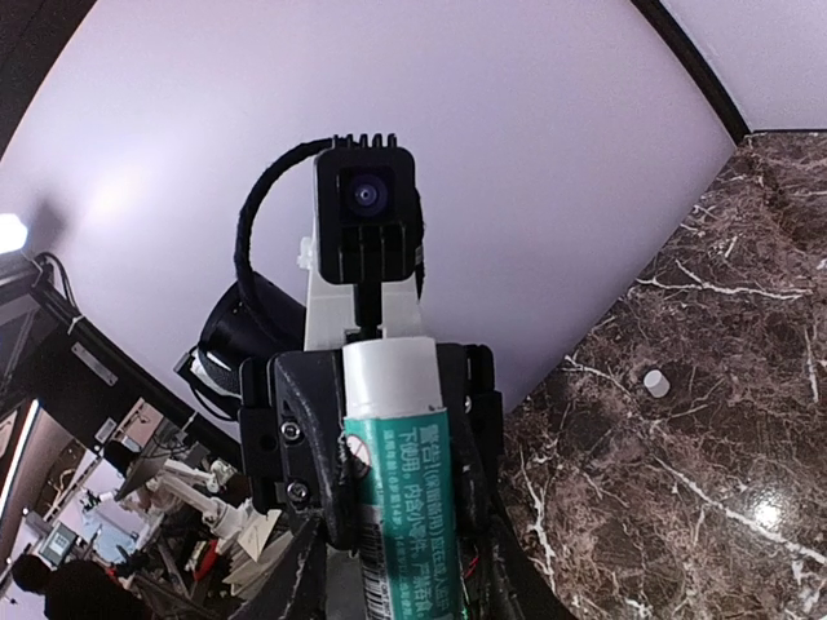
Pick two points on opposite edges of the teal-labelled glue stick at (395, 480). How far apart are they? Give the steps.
Actual span ~ 1.9 cm
Endpoints: (357, 483), (450, 477)
Apparent span = sqrt((450 - 357)**2 + (483 - 477)**2) = 93 px
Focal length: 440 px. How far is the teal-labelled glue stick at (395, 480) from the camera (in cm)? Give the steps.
Depth = focal length * actual span / apparent span = 440 * 1.9 / 93 = 9.0 cm
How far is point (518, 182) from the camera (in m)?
0.604
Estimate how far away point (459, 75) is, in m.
0.557
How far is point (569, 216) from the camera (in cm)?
62.1
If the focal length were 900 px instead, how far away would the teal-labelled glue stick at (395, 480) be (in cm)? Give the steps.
Depth = focal length * actual span / apparent span = 900 * 1.9 / 93 = 18.4 cm
